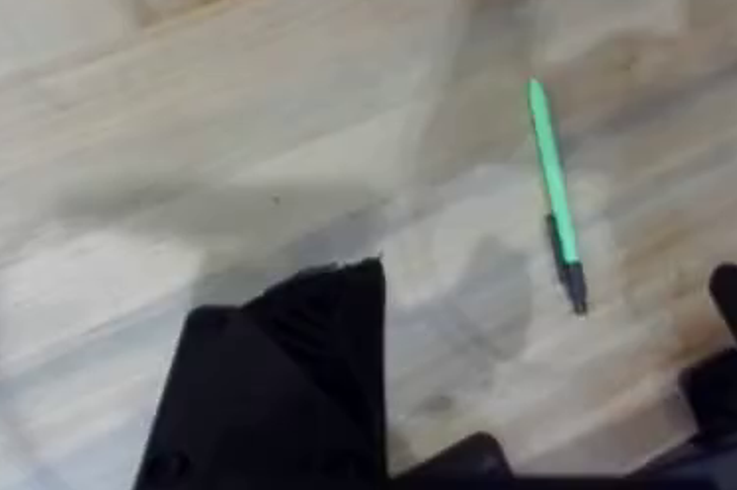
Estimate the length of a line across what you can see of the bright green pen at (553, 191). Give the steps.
Actual size ≈ 14.2 cm
Opposite edges: (531, 82), (578, 312)
Size in the image = sqrt((578 - 531)^2 + (312 - 82)^2) = 235 px
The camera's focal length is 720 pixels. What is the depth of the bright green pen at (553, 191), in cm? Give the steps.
Depth = focal length * actual size / size in the image = 720 * 14.2 / 235 = 43.5 cm
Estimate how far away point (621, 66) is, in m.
0.451
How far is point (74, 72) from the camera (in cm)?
37.5
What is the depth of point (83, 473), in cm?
37.4
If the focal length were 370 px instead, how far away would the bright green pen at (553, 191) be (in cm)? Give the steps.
Depth = focal length * actual size / size in the image = 370 * 14.2 / 235 = 22.4 cm
